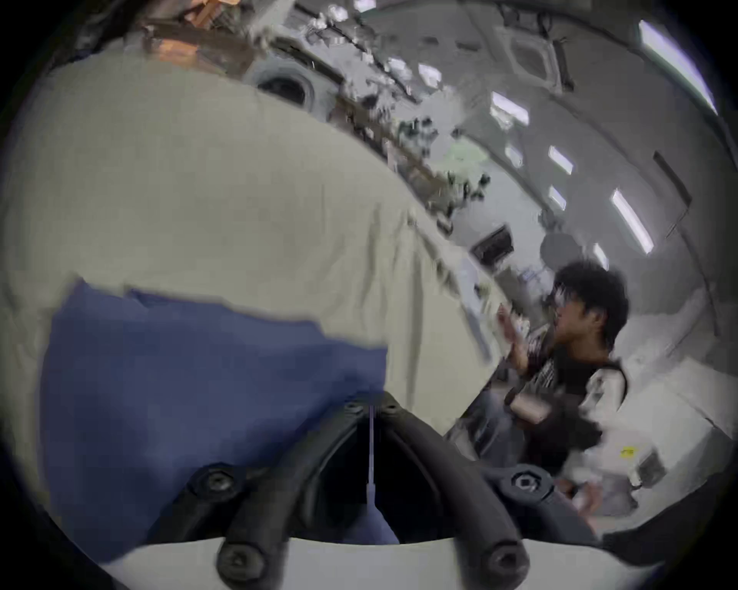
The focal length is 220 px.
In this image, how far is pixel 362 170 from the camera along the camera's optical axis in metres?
0.611

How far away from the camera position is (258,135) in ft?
0.981

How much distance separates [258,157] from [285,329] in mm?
276

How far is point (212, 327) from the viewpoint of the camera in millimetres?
119

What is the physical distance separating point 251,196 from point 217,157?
3.40 inches

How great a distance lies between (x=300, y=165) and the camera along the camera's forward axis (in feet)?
1.113

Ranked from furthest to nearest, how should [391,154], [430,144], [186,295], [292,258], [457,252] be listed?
[430,144] → [391,154] → [457,252] → [292,258] → [186,295]

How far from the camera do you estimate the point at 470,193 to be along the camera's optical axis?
346.8 centimetres

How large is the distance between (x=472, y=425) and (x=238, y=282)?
0.567m

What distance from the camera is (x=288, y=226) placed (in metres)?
0.235

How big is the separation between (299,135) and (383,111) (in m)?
6.902

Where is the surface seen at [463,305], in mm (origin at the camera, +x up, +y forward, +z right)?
(-24, 519, 236)

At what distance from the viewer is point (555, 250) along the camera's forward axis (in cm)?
262.1

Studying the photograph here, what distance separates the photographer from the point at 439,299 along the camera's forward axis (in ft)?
1.441

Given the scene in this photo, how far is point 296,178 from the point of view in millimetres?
306

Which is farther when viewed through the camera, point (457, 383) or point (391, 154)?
point (391, 154)

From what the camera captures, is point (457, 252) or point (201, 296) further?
point (457, 252)

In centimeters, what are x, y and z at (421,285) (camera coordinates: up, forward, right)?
(2.0, 40.9, 9.8)

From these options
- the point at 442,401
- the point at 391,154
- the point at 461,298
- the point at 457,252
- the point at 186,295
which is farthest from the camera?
the point at 391,154

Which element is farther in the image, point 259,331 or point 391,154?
point 391,154

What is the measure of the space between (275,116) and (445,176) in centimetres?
514.3

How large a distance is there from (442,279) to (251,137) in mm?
506

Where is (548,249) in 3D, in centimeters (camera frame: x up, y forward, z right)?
(74.7, 271.9, 288.3)
